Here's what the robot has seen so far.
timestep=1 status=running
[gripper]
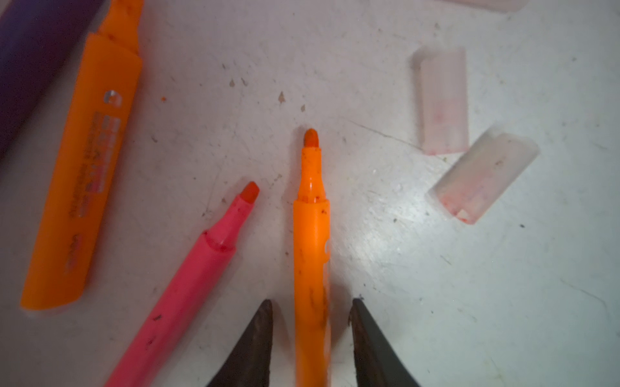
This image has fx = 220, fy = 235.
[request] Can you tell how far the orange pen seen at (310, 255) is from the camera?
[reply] 8.1 centimetres
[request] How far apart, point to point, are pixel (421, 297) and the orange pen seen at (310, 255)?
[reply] 6.0 centimetres
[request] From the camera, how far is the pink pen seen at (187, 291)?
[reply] 8.2 centimetres
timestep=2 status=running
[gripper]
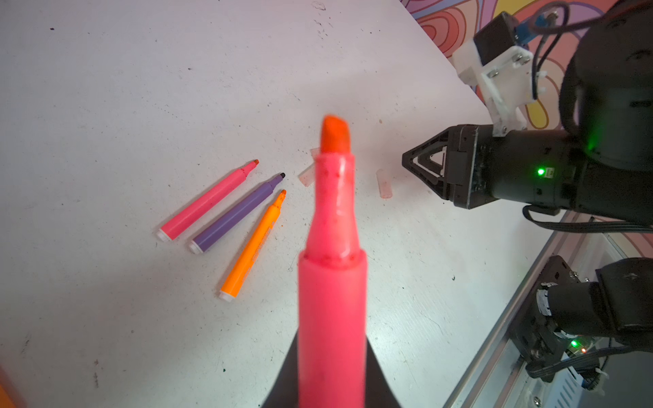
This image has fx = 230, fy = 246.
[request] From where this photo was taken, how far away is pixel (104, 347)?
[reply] 17.8 centimetres
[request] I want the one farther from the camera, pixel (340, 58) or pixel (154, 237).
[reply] pixel (340, 58)
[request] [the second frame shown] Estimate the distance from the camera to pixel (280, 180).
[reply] 27.6 centimetres
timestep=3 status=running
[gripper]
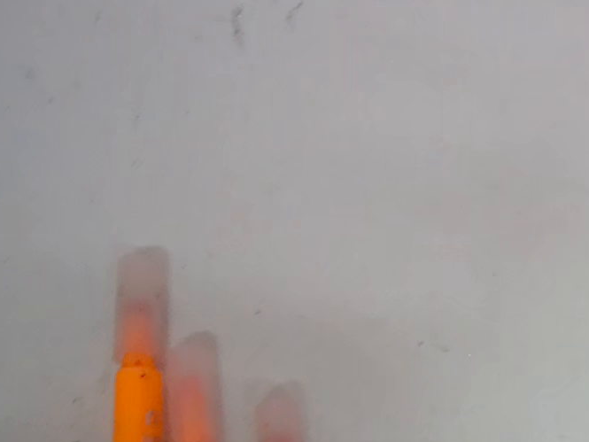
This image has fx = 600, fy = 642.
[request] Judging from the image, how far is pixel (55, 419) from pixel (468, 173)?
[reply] 18.6 centimetres
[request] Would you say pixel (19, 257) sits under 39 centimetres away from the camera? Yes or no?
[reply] yes
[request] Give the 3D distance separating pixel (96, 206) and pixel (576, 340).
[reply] 20.0 centimetres
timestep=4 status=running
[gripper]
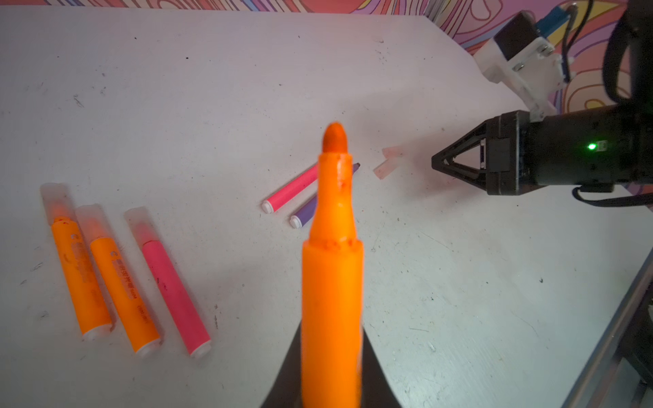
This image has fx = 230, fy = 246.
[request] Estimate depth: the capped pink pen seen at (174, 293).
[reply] 18.0 centimetres
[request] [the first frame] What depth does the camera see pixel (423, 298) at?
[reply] 10.1 centimetres
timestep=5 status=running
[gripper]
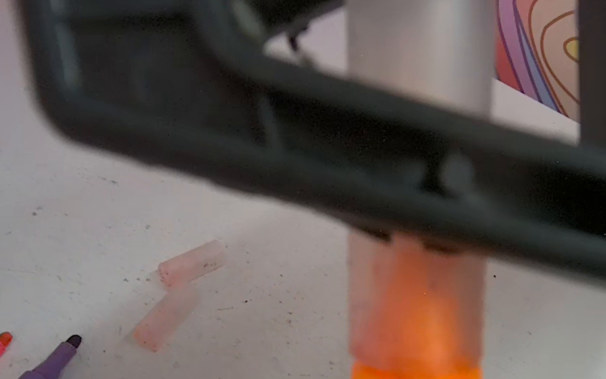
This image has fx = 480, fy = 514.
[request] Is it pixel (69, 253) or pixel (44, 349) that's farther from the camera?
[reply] pixel (69, 253)
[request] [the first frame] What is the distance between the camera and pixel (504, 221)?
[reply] 9.9 centimetres
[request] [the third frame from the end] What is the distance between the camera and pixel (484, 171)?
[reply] 26.8 centimetres
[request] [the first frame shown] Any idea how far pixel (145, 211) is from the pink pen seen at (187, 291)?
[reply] 3.6 centimetres
